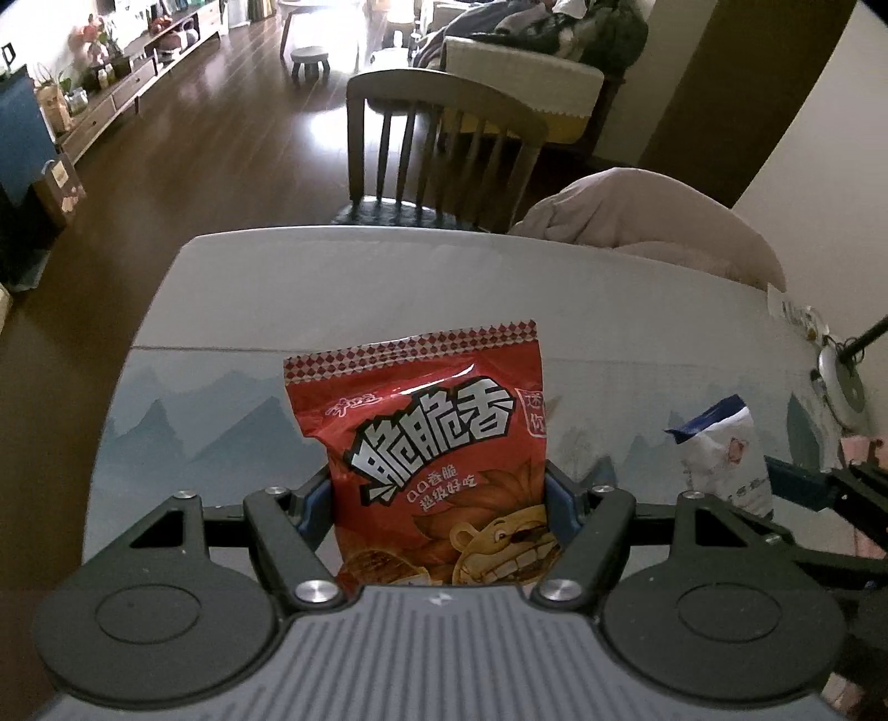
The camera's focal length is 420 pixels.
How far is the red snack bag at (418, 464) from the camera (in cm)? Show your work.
Actual size ≈ 7.0 cm
Edge pixels: (331, 475), (545, 450)
Apparent size = √((545 − 331)² + (475 − 450)²) = 215 px
Depth = focal length × actual size / apparent size = 420 × 7.0 / 215 = 13.7 cm
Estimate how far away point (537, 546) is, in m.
0.126
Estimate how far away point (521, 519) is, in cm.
12.8
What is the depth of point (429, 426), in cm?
13.1
